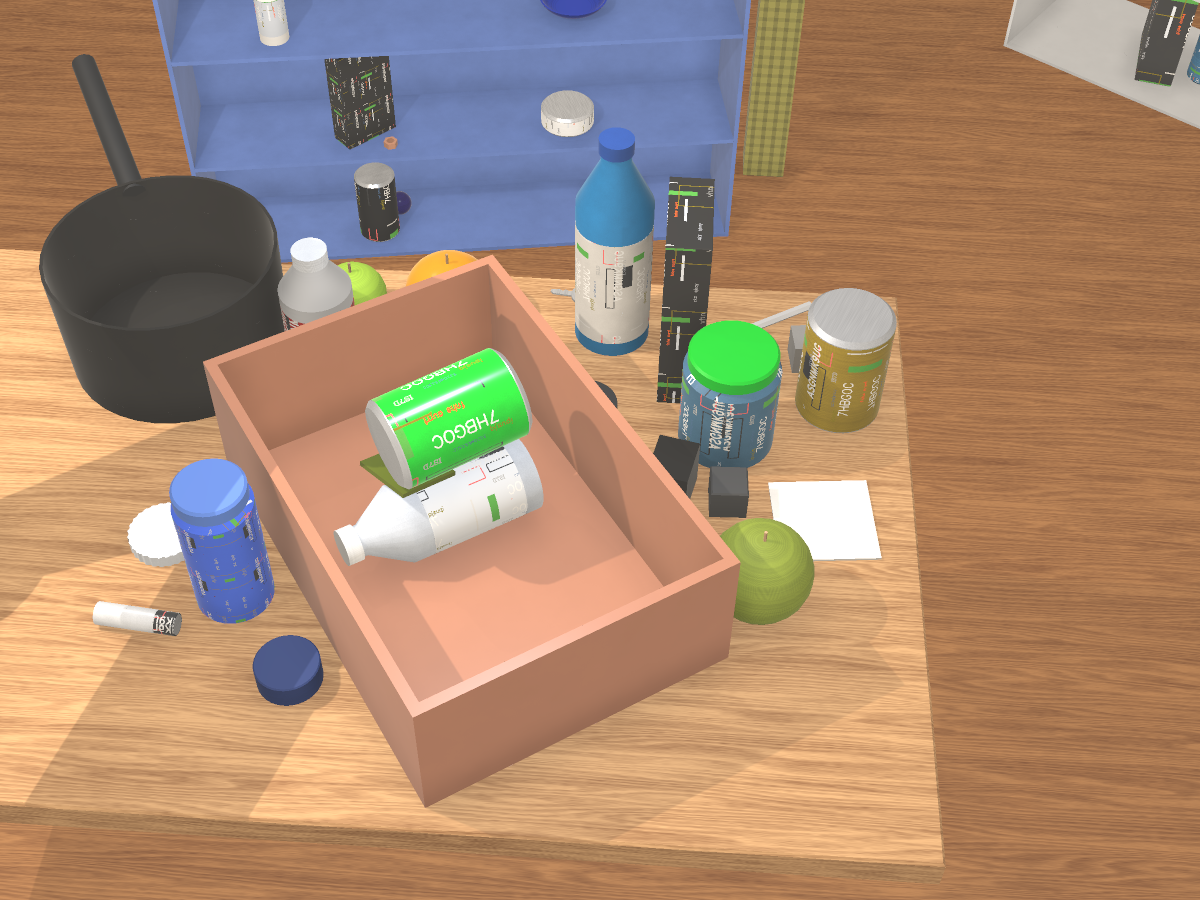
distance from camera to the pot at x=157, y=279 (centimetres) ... 150
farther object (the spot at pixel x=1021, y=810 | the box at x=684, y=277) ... spot at pixel x=1021, y=810
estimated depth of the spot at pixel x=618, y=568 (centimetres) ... 129
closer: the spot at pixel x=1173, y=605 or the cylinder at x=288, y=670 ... cylinder at x=288, y=670
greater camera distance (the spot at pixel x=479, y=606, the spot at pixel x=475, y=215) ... spot at pixel x=475, y=215
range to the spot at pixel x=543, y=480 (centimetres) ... 135
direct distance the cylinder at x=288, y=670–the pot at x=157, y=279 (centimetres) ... 49
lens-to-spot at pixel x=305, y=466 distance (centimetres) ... 135
